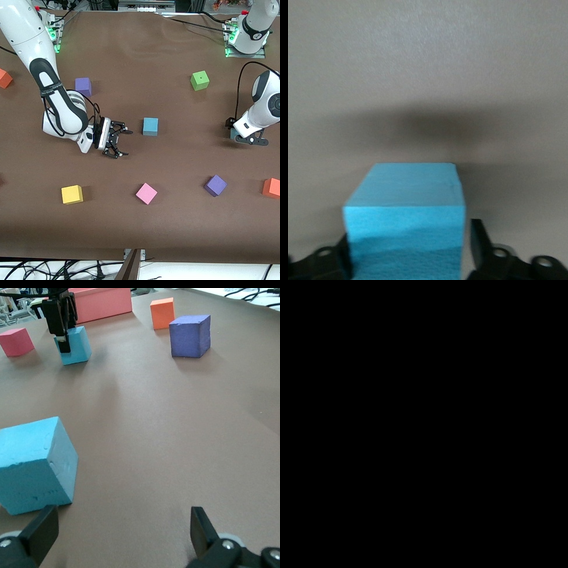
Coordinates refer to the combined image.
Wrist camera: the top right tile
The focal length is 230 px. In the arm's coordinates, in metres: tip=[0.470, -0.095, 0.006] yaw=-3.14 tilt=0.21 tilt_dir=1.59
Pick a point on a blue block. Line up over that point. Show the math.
Blue block: pixel (406, 224)
Where the gripper would land: (419, 227)
Error right in the image ≈ -0.003 m
Error up in the image ≈ 0.034 m
Image right, in the arm's axes = (cos(yaw), sin(yaw)) = (cos(-3.14), sin(-3.14)) = (-1.000, -0.002)
Image up, in the arm's axes = (-sin(yaw), cos(yaw)) = (0.002, -1.000)
Move = error right · image right + error up · image up = -0.003 · (-1.000, -0.002) + 0.034 · (0.002, -1.000) = (0.003, -0.034) m
Goal = tip + move = (0.470, -0.095) + (0.003, -0.034) = (0.473, -0.129) m
Length of the move = √(0.003² + (-0.034)²) = 0.034 m
Lined up to begin with (within 0.02 m)? 0.034 ≥ 0.02, so no
